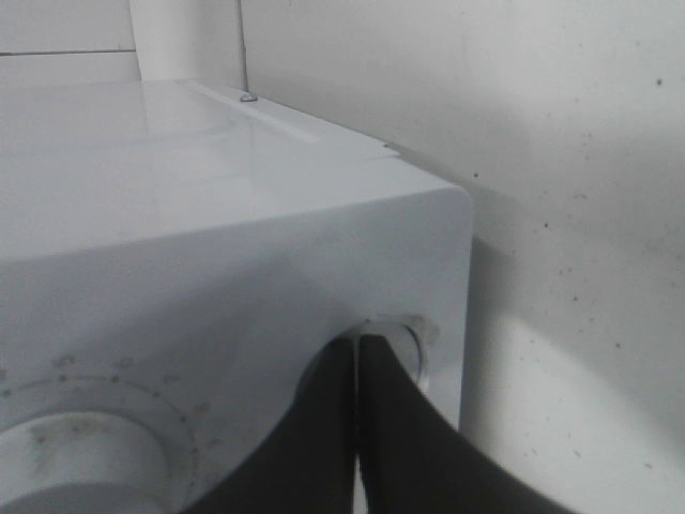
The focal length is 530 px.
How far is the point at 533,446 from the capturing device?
14.1 cm

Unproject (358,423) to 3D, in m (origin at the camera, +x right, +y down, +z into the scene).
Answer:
(0.003, 0.032, 0.092)

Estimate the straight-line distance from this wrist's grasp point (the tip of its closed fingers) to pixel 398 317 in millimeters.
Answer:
18

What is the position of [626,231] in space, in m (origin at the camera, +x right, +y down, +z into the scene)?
(0.057, -0.001, 0.108)

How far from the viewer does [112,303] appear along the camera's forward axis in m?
0.092

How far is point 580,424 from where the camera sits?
125mm

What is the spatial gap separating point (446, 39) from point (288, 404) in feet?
0.357

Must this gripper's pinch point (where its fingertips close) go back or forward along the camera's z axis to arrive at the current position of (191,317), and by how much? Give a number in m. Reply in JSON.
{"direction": "back", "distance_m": 0.021}

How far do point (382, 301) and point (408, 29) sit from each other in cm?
9.8

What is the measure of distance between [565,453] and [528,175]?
0.223 ft

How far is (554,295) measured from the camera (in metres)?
0.127

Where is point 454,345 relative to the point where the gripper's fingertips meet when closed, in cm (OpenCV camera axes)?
(2.7, -0.5, 1.1)

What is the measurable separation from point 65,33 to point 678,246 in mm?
839

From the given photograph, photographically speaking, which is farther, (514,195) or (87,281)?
(514,195)

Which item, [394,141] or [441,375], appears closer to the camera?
[441,375]

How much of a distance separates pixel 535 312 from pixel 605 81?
2.20 inches

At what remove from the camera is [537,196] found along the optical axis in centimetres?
12.8

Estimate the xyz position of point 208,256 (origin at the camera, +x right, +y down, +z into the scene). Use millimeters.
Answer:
(-25, 3, 98)

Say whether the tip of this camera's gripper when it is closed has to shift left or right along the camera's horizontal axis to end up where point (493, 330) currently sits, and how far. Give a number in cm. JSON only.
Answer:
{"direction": "right", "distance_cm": 4.2}

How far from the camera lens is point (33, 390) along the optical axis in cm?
9.1

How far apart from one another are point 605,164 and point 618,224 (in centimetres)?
1.3

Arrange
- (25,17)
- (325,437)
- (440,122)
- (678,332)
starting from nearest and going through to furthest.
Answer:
(325,437) → (678,332) → (440,122) → (25,17)

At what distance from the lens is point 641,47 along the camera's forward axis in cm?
10.1

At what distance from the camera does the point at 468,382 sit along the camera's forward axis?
0.163 meters

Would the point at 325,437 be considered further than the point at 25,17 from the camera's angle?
No

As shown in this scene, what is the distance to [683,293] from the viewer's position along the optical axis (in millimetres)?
99

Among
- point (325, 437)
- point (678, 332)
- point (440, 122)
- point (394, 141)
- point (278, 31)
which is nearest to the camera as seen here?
point (325, 437)
